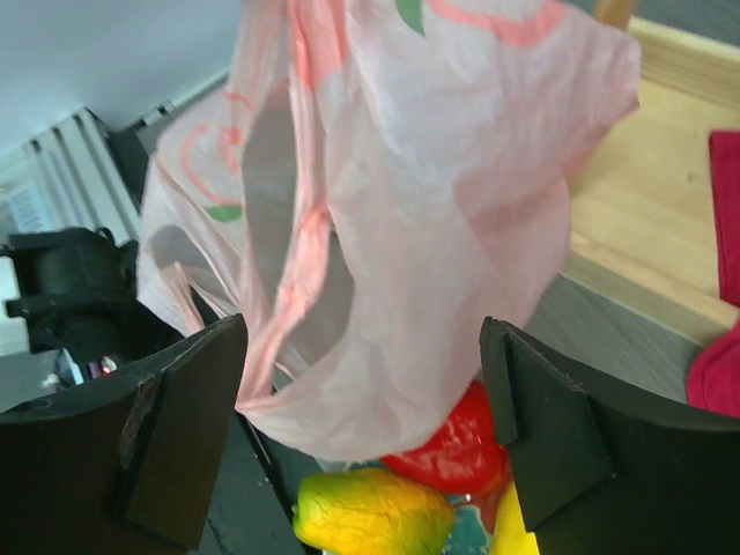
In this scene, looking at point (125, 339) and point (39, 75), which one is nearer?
point (125, 339)

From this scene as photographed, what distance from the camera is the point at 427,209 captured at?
0.627 ft

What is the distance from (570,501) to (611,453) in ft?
0.069

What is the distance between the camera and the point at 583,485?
0.267 feet

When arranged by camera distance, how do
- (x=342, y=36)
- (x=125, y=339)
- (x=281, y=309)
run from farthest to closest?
(x=125, y=339) → (x=281, y=309) → (x=342, y=36)

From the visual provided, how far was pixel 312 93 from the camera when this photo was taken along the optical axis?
0.200 metres

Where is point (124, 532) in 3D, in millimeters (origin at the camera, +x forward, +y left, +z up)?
(81, 45, -46)

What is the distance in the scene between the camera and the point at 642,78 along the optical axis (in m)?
0.437

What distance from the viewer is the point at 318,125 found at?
205 millimetres

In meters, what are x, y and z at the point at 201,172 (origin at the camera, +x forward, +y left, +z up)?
(0.267, 0.100, 0.061)

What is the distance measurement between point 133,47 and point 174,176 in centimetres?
36.9

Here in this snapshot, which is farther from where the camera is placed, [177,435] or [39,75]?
[39,75]

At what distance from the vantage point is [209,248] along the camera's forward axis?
0.918 feet

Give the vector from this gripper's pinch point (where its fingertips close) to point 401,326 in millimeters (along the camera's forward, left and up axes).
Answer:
(66, -17, -6)

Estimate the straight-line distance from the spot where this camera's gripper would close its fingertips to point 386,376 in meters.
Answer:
0.082

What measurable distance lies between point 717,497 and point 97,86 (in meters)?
0.670

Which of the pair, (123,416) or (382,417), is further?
(382,417)

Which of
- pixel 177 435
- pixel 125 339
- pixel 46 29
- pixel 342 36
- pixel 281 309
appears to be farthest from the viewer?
pixel 46 29

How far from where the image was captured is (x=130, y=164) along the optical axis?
526 millimetres

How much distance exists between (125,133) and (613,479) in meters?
0.620

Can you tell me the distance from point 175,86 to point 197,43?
0.198 feet

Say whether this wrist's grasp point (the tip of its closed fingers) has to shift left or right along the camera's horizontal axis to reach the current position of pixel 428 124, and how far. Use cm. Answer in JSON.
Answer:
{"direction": "right", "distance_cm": 2.5}

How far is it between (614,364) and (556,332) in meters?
0.050

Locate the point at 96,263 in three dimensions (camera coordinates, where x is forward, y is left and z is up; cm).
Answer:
(33.3, 20.4, 1.0)

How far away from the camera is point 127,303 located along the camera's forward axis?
1.097ft

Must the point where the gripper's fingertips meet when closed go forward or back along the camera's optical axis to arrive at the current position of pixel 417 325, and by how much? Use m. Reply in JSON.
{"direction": "forward", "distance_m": 0.068}

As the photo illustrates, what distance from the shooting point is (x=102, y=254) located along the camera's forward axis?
341mm
